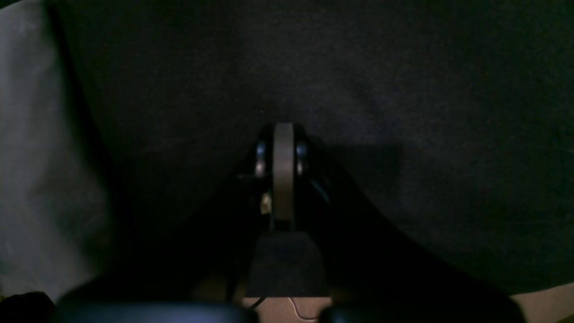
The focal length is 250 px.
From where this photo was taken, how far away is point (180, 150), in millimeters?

Approximately 164 millimeters.

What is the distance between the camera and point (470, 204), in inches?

It's 5.7 inches away.

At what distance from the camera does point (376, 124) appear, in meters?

Its depth is about 0.140 meters.

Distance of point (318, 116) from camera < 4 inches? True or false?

false

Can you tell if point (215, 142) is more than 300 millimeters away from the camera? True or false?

false

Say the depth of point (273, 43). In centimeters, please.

Somewhere near 13.8 centimeters.

